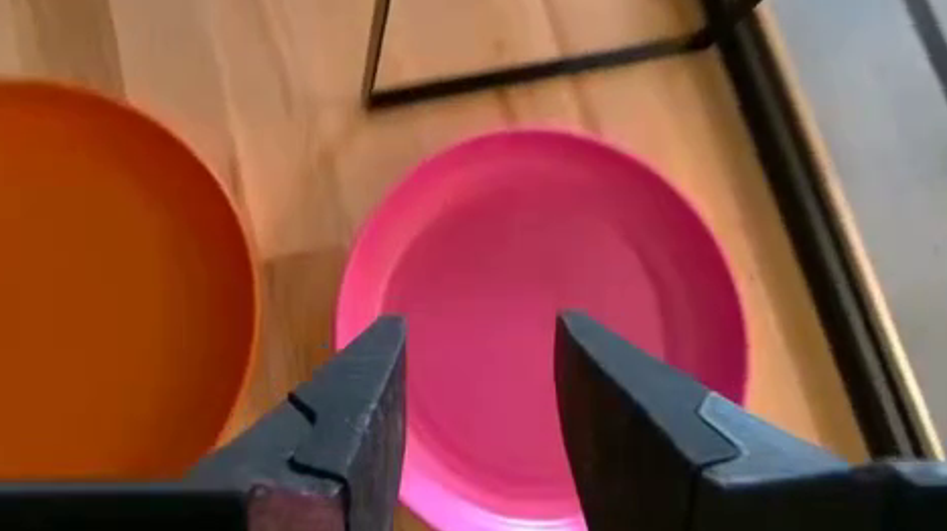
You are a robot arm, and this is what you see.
Q1. Is it false that the orange plate at [11, 280] sits left of the photo's centre?
A1. no

Q2. If the image were mirrored left to right before planning, on which side, left or right, would the orange plate at [11, 280] appear?
A2. right

